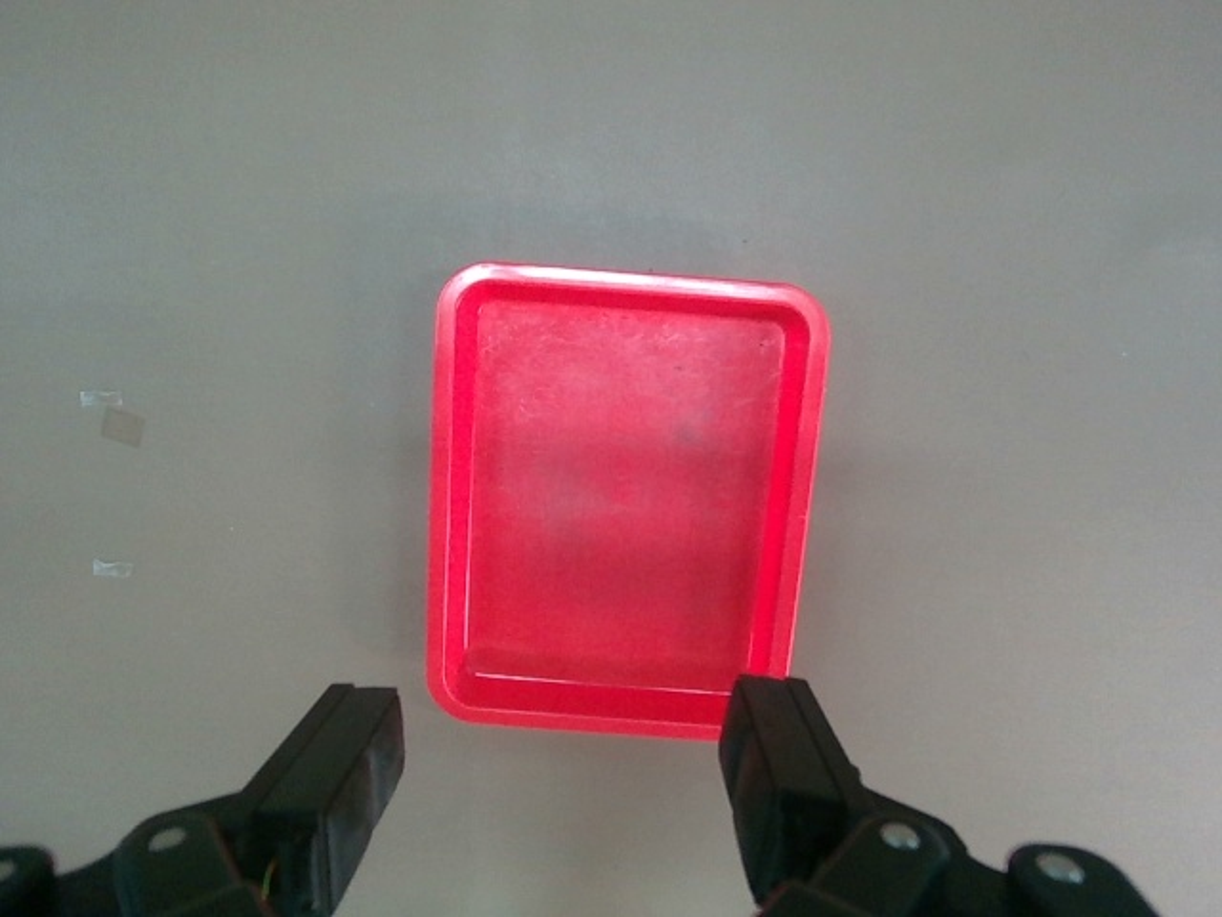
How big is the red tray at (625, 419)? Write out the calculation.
Real size ≈ 32.7 cm
Edge pixels: (603, 730), (636, 276)
Size in the image = √((636 − 603)² + (730 − 276)²) = 455 px
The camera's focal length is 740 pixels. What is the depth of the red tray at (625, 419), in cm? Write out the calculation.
Distance = focal length × real size / size in the image = 740 × 32.7 / 455 = 53.2 cm
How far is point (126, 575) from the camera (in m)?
0.564
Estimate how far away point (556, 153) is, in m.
0.502
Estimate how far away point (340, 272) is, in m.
0.519
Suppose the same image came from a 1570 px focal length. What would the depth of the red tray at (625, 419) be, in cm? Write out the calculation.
Distance = focal length × real size / size in the image = 1570 × 32.7 / 455 = 112.8 cm
